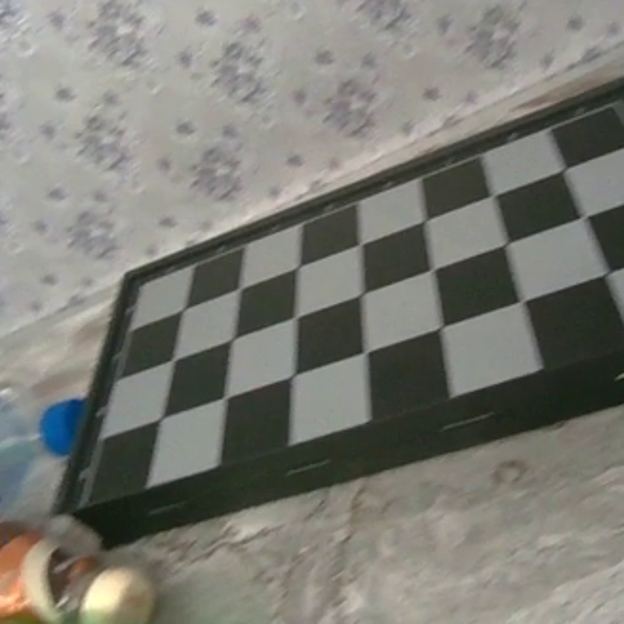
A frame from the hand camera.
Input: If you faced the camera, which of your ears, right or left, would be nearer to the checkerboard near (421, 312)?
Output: left
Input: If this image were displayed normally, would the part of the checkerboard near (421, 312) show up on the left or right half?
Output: right
